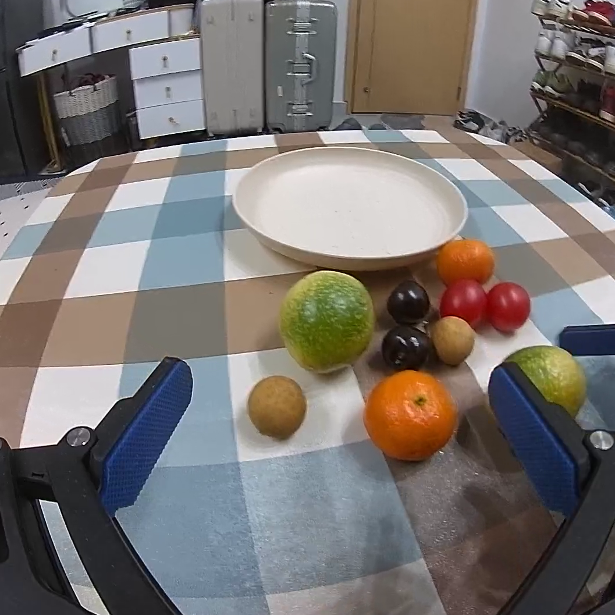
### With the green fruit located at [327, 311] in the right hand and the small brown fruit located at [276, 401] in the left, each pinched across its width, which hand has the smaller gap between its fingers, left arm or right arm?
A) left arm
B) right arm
A) left arm

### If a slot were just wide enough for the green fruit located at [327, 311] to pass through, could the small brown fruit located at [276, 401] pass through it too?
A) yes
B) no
A) yes

